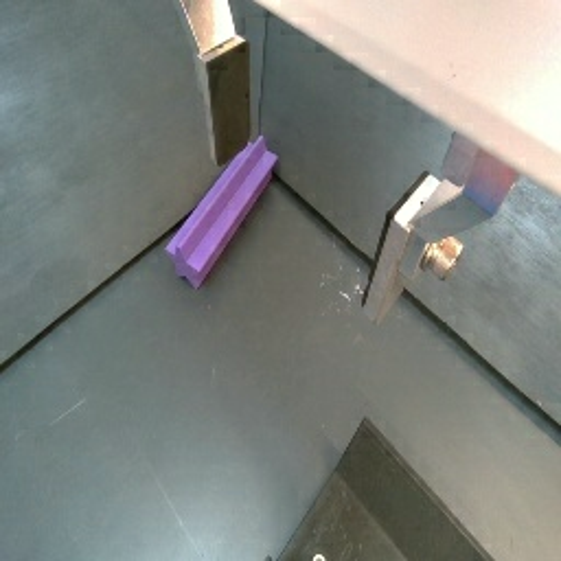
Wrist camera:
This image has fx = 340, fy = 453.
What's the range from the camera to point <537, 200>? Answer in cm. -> 28.5 cm.
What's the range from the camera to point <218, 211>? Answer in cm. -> 35.5 cm.
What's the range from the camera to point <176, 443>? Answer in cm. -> 27.7 cm.
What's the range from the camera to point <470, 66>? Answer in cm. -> 6.3 cm.
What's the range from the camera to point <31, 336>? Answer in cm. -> 31.2 cm.
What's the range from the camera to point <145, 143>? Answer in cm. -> 35.6 cm.
